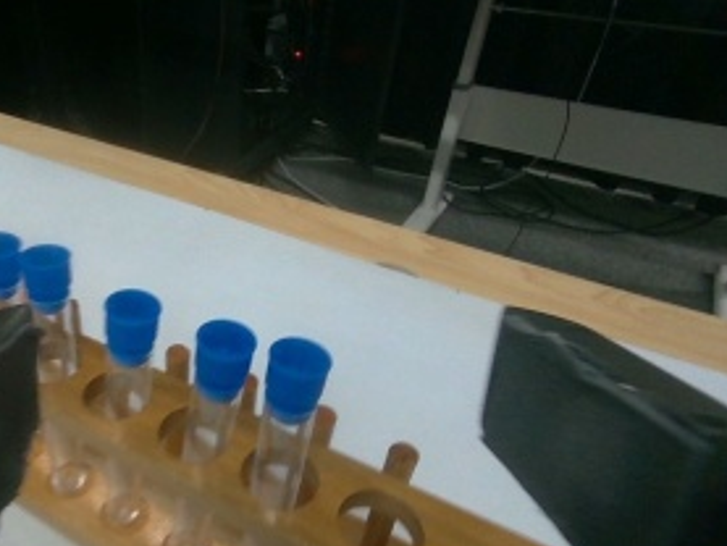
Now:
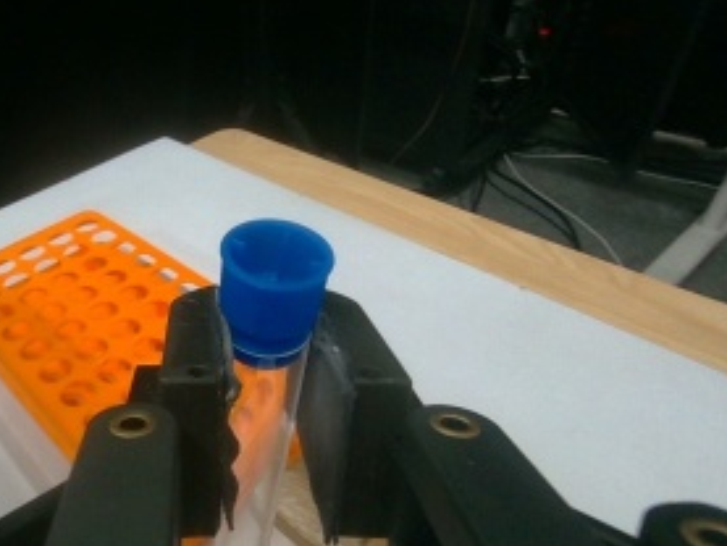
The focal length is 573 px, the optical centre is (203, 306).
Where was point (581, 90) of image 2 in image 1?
[330, 102]
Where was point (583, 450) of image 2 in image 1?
[235, 311]
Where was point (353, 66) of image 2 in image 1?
[131, 76]
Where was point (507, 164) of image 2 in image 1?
[280, 165]
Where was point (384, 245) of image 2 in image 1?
[104, 189]
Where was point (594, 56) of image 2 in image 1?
[335, 73]
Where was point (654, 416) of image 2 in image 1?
[289, 283]
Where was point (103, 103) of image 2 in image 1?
out of view
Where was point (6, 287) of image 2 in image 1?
out of view
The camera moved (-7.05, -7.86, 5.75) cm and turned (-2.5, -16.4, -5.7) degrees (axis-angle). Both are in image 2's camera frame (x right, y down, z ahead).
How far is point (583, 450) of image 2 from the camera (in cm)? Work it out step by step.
In image 1: (235, 311)
Lens distortion: small
Without the rotation = (235, 311) rotated by (2.5, 16.4, 5.7) degrees = (407, 297)
Disparity in x = 407 - 583 = -176 px
Pixels from centre = 407 - 203 = 204 px
Depth = (focal length * move right - pixels from centre * move ahead) / disparity = (573 * (-7.05) - 204 * 5.75) / (-176) = (-4039.65 - 1173) / (-176) = -5212.65 / (-176) = 29.6 cm
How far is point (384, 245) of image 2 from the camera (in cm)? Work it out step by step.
In image 1: (104, 189)
Lens distortion: small
Without the rotation = (104, 189) rotated by (2.5, 16.4, 5.7) degrees = (282, 162)
Disparity in x = 282 - 384 = -102 px
Pixels from centre = 282 - 203 = 79 px
Depth = (focal length * move right - pixels from centre * move ahead) / disparity = (573 * (-7.05) - 79 * 5.75) / (-102) = (-4039.65 - 454.25) / (-102) = -4493.9 / (-102) = 44.1 cm
